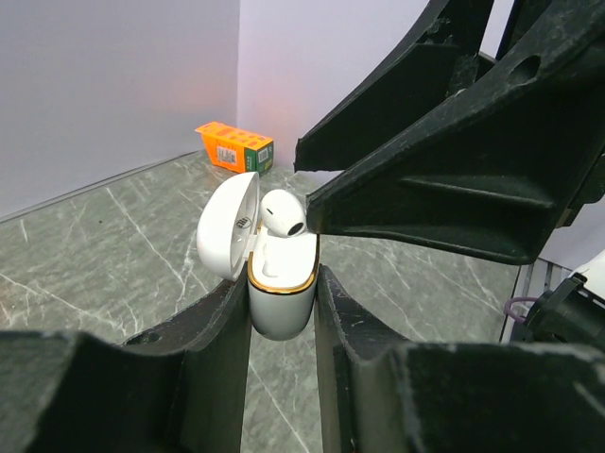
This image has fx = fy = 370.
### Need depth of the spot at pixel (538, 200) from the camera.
4.5 inches

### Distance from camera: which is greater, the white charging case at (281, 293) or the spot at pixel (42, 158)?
The spot at pixel (42, 158)

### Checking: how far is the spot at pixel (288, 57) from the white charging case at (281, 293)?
30.8 inches

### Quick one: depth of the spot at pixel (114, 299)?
19.1 inches

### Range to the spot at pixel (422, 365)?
1.3 inches

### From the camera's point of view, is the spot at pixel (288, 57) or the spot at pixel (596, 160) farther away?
The spot at pixel (288, 57)

